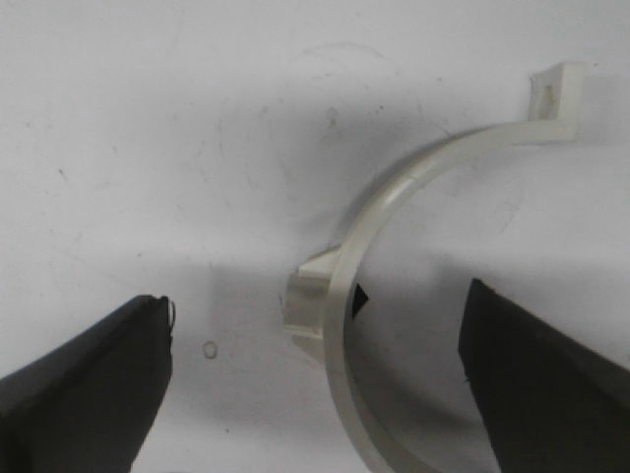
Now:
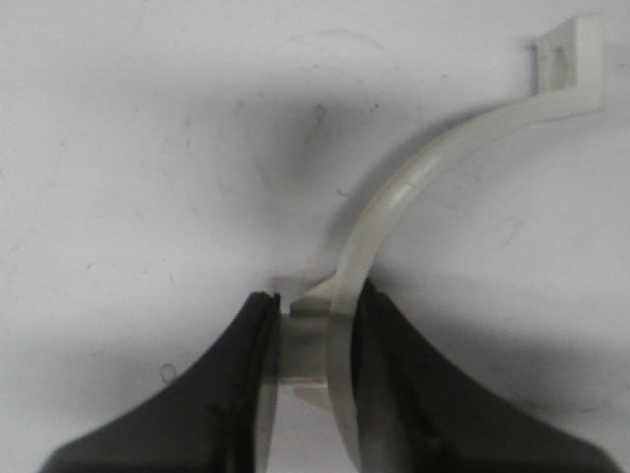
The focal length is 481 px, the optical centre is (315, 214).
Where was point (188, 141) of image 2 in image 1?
[220, 144]
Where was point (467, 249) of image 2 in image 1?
[468, 230]
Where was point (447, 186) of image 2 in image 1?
[448, 174]
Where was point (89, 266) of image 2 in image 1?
[139, 255]
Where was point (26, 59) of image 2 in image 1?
[81, 80]
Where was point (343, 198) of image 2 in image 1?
[355, 188]
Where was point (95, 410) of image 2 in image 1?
hidden
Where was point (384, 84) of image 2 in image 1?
[388, 87]
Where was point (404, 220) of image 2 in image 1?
[410, 206]
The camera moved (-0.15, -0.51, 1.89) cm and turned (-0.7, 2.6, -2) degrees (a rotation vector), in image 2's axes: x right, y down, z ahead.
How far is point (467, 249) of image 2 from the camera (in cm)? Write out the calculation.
Match in image 1: (468, 230)
Lens distortion: small
Corrected for the turn = (468, 230) rotated by (0.7, -2.6, 2) degrees = (444, 229)
Disparity in x = 444 - 467 = -23 px
Pixels from centre = 444 - 315 = 129 px
Depth = (focal length * move right - pixels from centre * move ahead) / disparity = (481 * (-0.15) - 129 * 1.89) / (-23) = (-72.15 - 243.81) / (-23) = -315.96 / (-23) = 13.7 cm
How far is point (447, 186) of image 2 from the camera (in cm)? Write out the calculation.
Match in image 1: (448, 174)
Lens distortion: small
Corrected for the turn = (448, 174) rotated by (0.7, -2.6, 2) degrees = (426, 173)
Disparity in x = 426 - 447 = -21 px
Pixels from centre = 426 - 315 = 111 px
Depth = (focal length * move right - pixels from centre * move ahead) / disparity = (481 * (-0.15) - 111 * 1.89) / (-21) = (-72.15 - 209.79) / (-21) = -281.94 / (-21) = 13.4 cm
